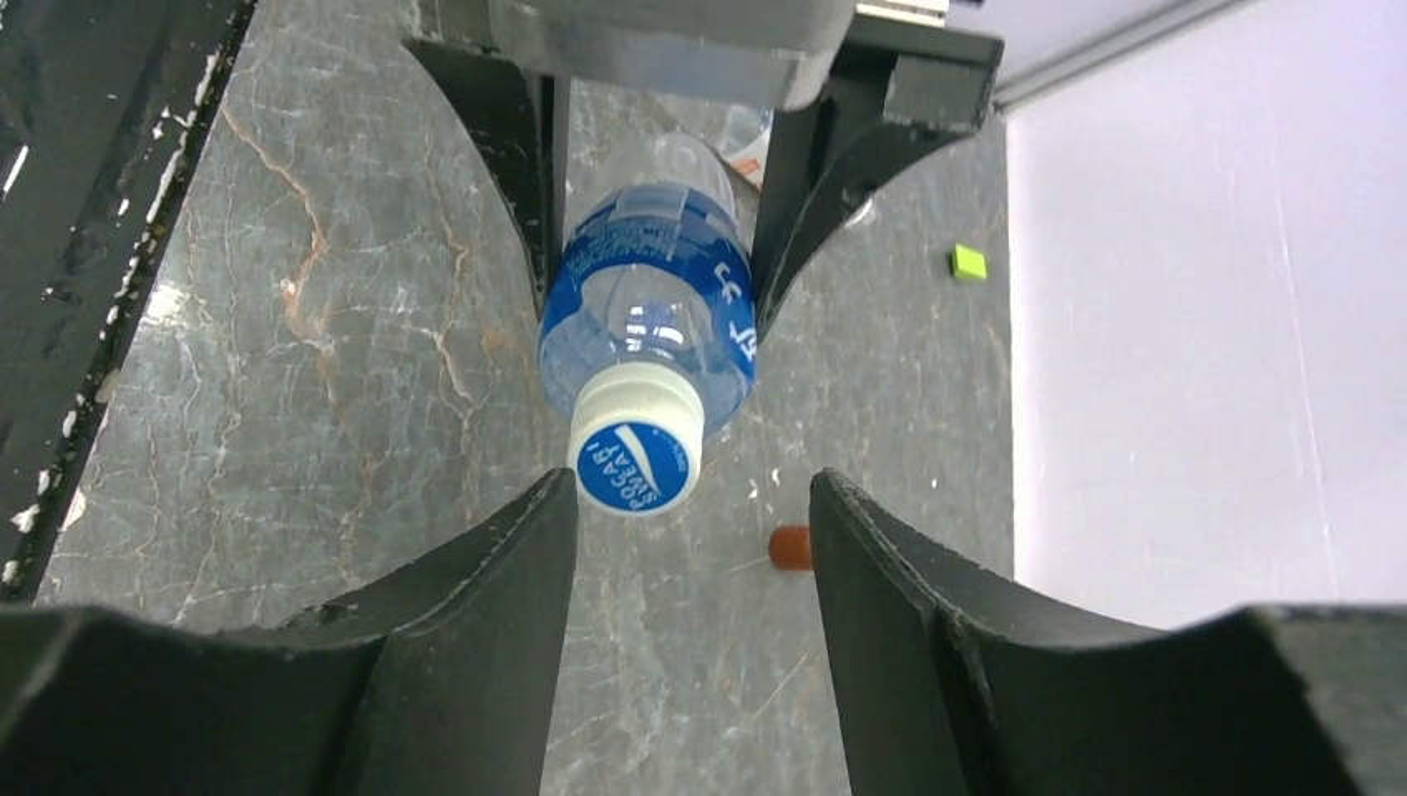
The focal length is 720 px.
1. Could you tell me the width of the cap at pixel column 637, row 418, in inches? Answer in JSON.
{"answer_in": 1.1}
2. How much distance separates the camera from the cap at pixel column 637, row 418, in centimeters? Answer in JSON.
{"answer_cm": 15.1}
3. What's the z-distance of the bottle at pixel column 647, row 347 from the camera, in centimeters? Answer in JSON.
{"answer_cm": 17.8}
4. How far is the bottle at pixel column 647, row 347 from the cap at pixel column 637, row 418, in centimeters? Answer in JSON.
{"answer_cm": 3.2}
